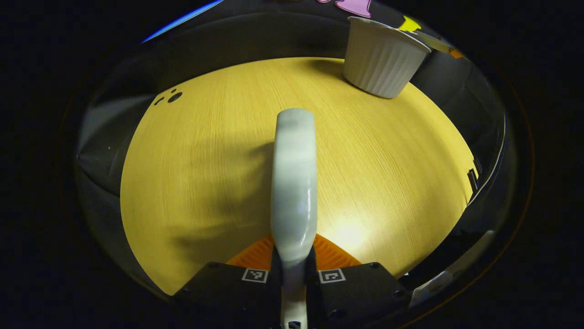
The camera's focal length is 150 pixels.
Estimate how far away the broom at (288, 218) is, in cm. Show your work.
Physical size: about 3.3 cm
Edges: (270, 218), (317, 218)
Size in the image = 317 - 270 = 47 px
Distance = focal length * physical size / size in the image = 150 * 3.3 / 47 = 10.5 cm
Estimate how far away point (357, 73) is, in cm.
23.8
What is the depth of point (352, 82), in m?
0.273
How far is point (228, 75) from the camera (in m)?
0.295
